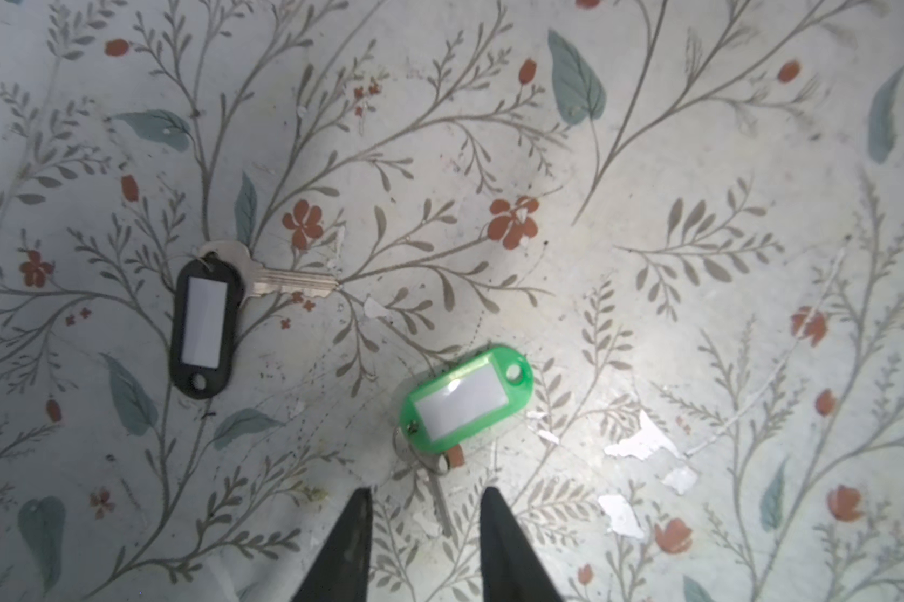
If a robot used the white insert at x=203, y=324's position as its estimate of where the bright green tag at x=464, y=405 is, which way would that estimate be off in the image, left or right? Format: JSON
Answer:
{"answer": "left"}
Moving sideways, through which edge could the white insert at x=203, y=324 leave the frame after the shorter trip: right or left? Format: JSON
Answer:
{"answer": "left"}
